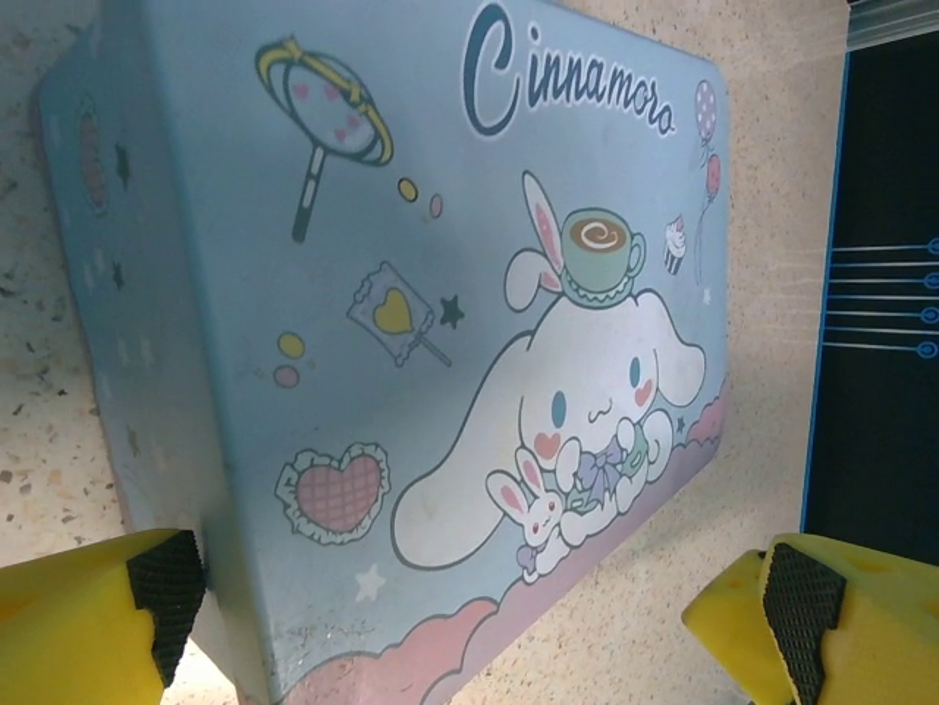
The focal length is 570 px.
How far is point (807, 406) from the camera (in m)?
0.599
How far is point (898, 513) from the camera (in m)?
0.618
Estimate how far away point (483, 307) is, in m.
0.104
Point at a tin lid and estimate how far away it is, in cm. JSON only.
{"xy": [191, 219], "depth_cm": 6.8}
